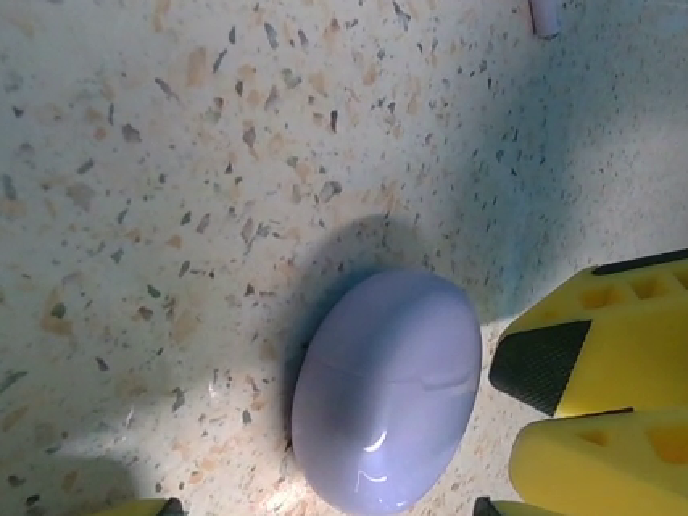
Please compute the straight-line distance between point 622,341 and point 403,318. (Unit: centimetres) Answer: 7.0 cm.
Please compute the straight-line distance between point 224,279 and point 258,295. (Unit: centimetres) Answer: 0.9 cm.
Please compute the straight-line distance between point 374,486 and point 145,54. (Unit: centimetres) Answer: 7.9 cm.
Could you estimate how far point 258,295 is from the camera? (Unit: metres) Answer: 0.102 m.
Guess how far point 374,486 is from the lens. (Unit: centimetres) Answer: 10.9 cm.
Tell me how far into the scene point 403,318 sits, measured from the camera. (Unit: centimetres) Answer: 11.0 cm.
